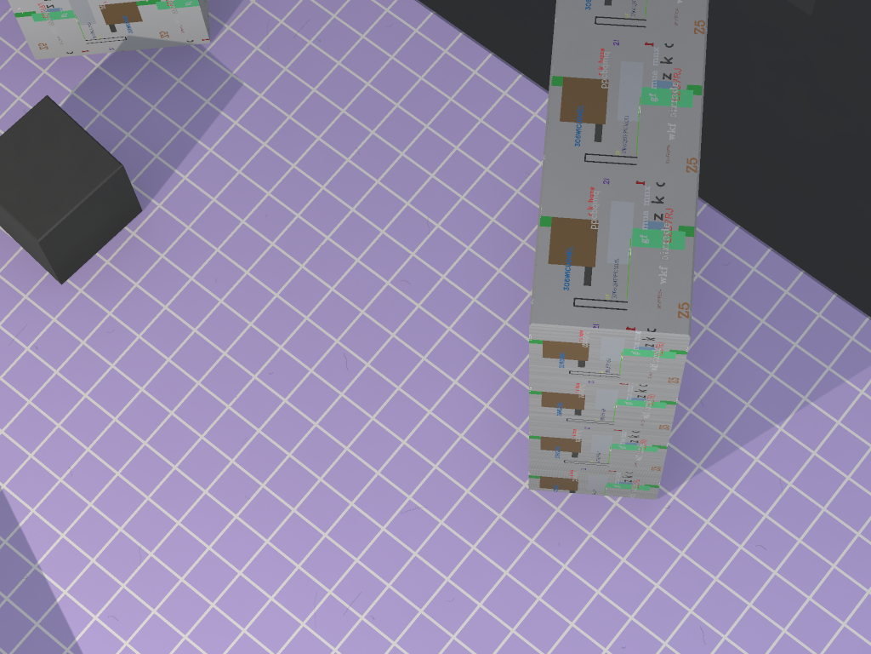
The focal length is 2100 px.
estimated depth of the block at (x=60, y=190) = 37.6 inches
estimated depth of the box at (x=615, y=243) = 30.1 inches
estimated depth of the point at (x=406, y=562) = 37.1 inches
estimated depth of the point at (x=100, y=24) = 39.8 inches
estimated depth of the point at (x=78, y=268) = 39.3 inches
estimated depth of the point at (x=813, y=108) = 47.8 inches
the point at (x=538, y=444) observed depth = 34.9 inches
